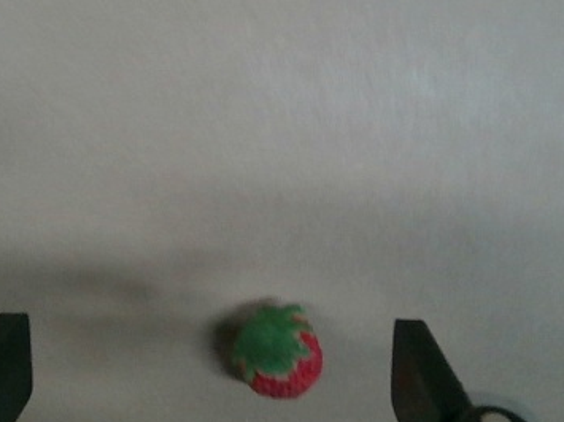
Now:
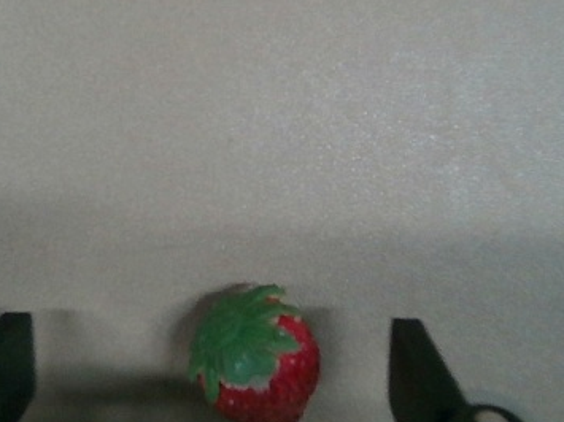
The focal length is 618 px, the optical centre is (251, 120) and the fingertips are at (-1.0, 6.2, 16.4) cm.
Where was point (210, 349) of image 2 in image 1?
[249, 347]
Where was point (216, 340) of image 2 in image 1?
[256, 342]
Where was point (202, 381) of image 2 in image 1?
[242, 367]
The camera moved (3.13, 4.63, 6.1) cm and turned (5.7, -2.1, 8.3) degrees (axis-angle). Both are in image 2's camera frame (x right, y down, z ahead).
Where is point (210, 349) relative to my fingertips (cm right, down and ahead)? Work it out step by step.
Match in image 1: (249, 347)
Lens distortion: small
Without the rotation = (249, 347) rotated by (-5.7, 2.1, -8.3) degrees = (311, 416)
Parallax in x = 311 - 210 = 101 px
Pixels from centre = 311 - 251 = 60 px
Depth = (focal length * move right - pixels from centre * move ahead) / parallax = (618 * 3.13 - 60 * 6.1) / 101 = (1934.34 - 366) / 101 = 1568.34 / 101 = 15.5 cm
Right of the camera = (x - centre x) * depth / focal length = (210 - 251) * 15.5 / 618 = -1.0 cm
Down from the camera = (y - centre y) * depth / focal length = (349 - 120) * 15.5 / 618 = 5.7 cm
Offset = (right, down, depth) - fingertips = (-1.0, 5.7, 15.5) - (-1.0, 6.2, 16.4) = (0.0, -0.5, -0.9) cm
Between the fingers? yes
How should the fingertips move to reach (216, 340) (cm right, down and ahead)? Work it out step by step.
Match in image 1: (256, 342)
Lens distortion: small
Without the rotation = (256, 342) rotated by (-5.7, 2.1, -8.3) degrees = (317, 410)
Parallax in x = 317 - 216 = 101 px
Pixels from centre = 317 - 251 = 66 px
Depth = (focal length * move right - pixels from centre * move ahead) / parallax = (618 * 3.13 - 66 * 6.1) / 101 = (1934.34 - 402.6) / 101 = 1531.74 / 101 = 15.2 cm
Right of the camera = (x - centre x) * depth / focal length = (216 - 251) * 15.2 / 618 = -0.9 cm
Down from the camera = (y - centre y) * depth / focal length = (340 - 120) * 15.2 / 618 = 5.4 cm
Offset = (right, down, depth) - fingertips = (-0.9, 5.4, 15.2) - (-1.0, 6.2, 16.4) = (0.1, -0.8, -1.2) cm
Between the fingers? yes
